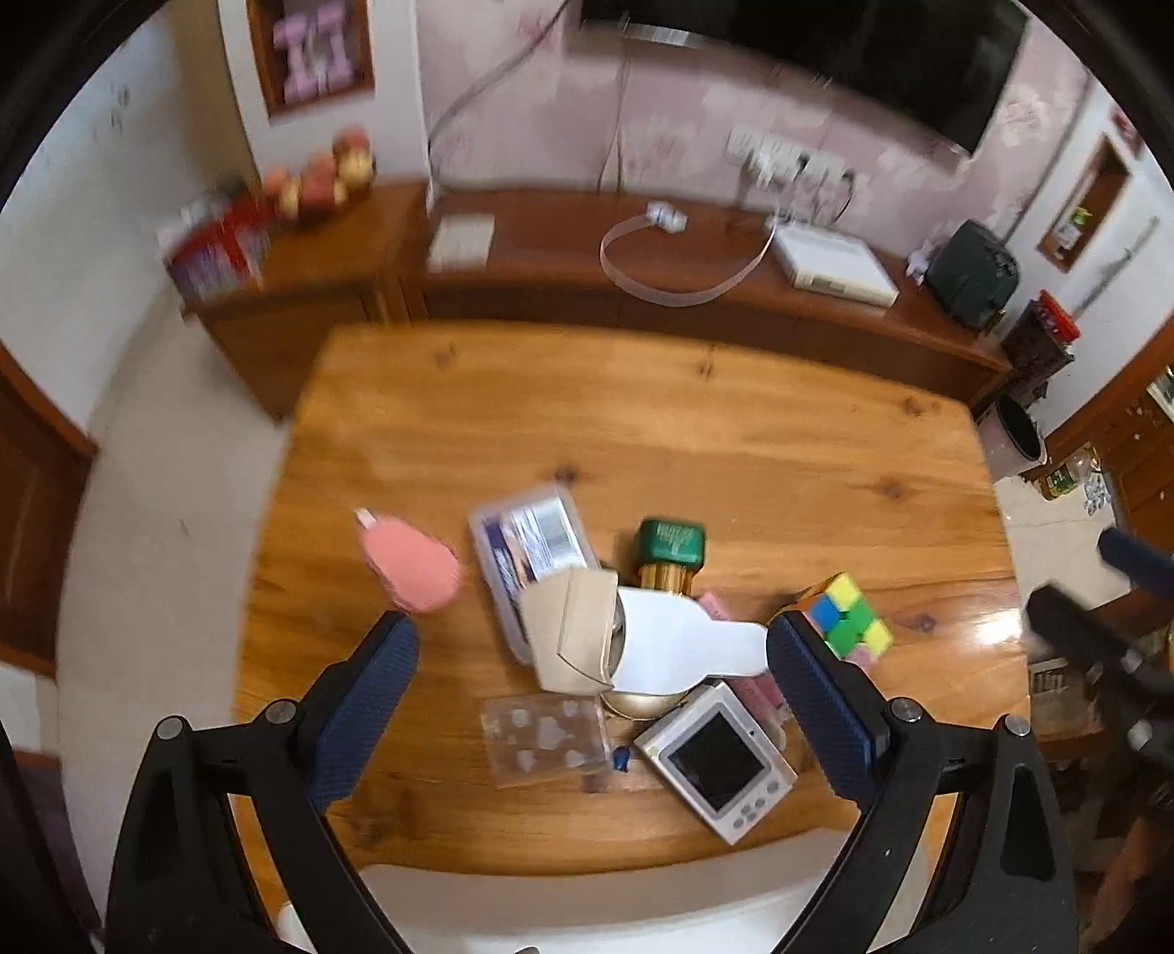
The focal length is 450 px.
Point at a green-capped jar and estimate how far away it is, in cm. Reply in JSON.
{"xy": [670, 555], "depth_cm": 22.9}
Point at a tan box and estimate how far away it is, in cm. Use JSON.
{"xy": [573, 639], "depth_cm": 18.4}
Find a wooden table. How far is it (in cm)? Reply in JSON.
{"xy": [661, 441], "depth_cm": 29.9}
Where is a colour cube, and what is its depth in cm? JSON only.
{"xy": [848, 617], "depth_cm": 20.9}
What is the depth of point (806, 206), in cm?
96.0
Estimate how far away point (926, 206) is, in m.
0.856
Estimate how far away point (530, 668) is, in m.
0.228
